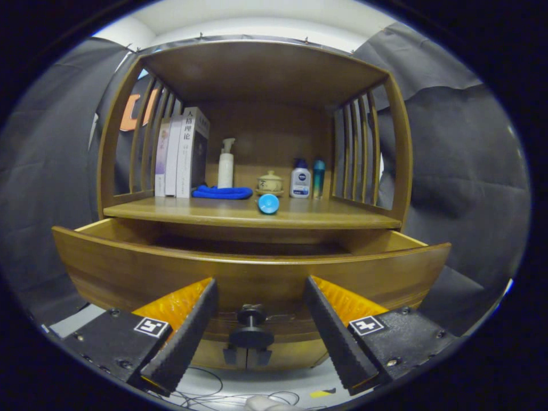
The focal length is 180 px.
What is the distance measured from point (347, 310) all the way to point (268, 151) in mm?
537

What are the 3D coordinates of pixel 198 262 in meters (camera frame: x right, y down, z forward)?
(-0.061, 0.053, 0.134)

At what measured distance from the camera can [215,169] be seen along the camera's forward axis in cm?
53.9

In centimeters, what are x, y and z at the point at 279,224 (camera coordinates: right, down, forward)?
(0.8, 3.0, 25.1)

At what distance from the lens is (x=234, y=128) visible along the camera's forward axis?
0.526m

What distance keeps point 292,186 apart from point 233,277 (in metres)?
0.431

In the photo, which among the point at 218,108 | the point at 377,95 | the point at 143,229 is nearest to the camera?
the point at 143,229

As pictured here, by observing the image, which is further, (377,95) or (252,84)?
(377,95)

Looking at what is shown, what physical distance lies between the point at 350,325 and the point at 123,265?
0.197 meters

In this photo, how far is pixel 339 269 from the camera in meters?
0.147

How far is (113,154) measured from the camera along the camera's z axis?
22.4cm

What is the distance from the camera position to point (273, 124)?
0.541m

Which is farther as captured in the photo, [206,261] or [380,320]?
[206,261]

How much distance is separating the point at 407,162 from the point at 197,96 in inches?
24.52

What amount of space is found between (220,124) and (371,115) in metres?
0.448

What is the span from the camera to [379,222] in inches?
10.90

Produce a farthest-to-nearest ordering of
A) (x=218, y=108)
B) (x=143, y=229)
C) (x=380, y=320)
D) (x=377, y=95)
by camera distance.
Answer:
(x=377, y=95), (x=218, y=108), (x=143, y=229), (x=380, y=320)

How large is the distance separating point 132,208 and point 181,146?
8.59 inches

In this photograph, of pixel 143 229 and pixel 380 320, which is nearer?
pixel 380 320

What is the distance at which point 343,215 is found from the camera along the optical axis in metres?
0.318

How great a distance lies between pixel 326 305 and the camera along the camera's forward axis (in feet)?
0.328

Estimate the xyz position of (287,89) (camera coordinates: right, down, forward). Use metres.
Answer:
(0.049, -0.394, 0.437)

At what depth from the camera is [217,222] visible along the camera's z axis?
245 mm
